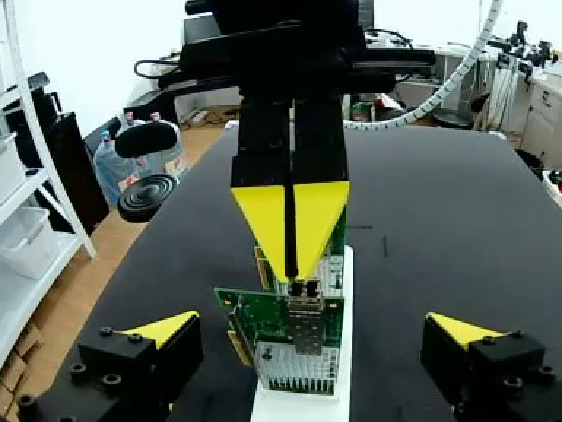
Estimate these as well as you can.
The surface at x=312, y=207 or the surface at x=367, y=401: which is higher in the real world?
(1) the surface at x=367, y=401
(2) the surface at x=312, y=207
(2) the surface at x=312, y=207

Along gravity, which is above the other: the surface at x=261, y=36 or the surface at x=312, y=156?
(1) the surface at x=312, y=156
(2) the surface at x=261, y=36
(2) the surface at x=261, y=36

